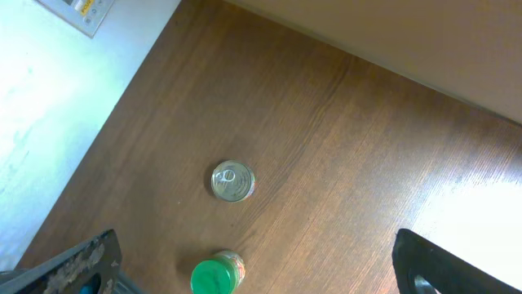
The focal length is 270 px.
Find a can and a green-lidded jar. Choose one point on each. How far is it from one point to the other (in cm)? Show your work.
Can: pixel (232, 180), depth ≈ 47.4 cm
Green-lidded jar: pixel (218, 273), depth ≈ 39.9 cm
Difference across the image ≈ 13.2 cm
Depth difference = 47.4 − 39.9 = 7.5 cm
Total distance = √(difference across the image² + depth difference²) = √(13.2² + 7.5²) = 15.2 cm
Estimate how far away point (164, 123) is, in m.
0.564
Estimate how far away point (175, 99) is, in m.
0.568
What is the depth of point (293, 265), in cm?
45.7
